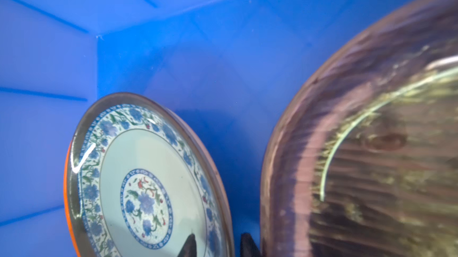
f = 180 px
Is the orange plate located at (65, 180) supposed to come closer to the camera or go farther from the camera to get to the brownish translucent plate located at (375, 180)?
closer
The brownish translucent plate located at (375, 180) is staying where it is; to get the teal-patterned plate located at (140, 185) there, must it go farther from the camera or closer to it?
closer
If the teal-patterned plate located at (140, 185) stays put, which way does the brownish translucent plate located at (375, 180) go to reach it, right or left?
left
To end up at the brownish translucent plate located at (375, 180), should the orange plate located at (65, 180) be nudged left or right?
right
